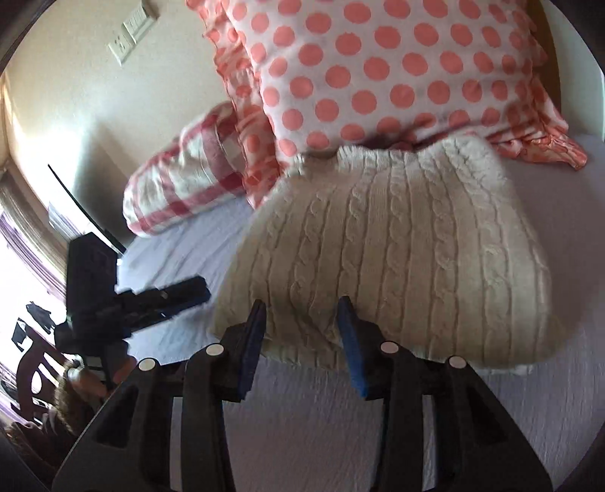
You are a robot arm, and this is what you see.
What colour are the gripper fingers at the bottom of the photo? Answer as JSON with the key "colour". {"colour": "black"}
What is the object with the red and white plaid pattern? It is a pillow.
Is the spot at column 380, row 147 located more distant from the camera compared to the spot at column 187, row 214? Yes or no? No
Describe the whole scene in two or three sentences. A wide-angle view shows a cream cable-knit pillow on a bed or couch with a greyish-lavender cover, with a polka-dot pillow and a red and white plaid pillow behind it. Two black gripper fingers reach in from the bottom, and a hand holding another black gripper-like device is visible at the left.
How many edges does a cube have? Twelve edges
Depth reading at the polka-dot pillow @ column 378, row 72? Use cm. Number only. 18.9
